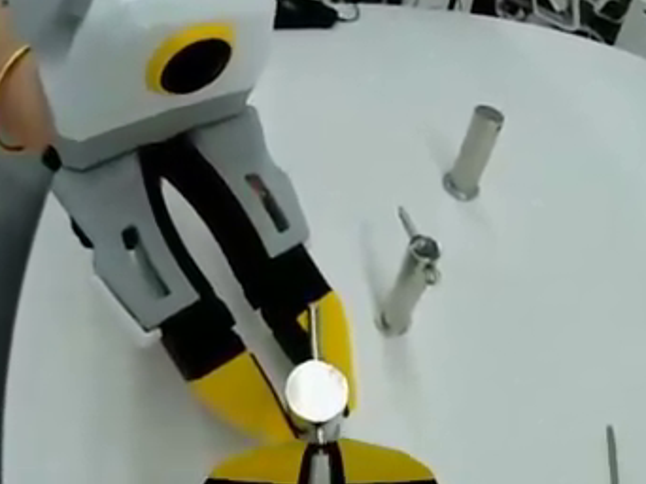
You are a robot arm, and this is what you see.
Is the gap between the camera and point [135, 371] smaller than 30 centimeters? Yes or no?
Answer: Yes
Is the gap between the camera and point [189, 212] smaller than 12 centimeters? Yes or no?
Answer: No
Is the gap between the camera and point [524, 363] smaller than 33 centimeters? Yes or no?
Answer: Yes
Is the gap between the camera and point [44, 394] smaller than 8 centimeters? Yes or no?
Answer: No
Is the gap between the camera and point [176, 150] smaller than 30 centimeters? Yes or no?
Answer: Yes
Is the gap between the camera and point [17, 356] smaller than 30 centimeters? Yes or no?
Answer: Yes
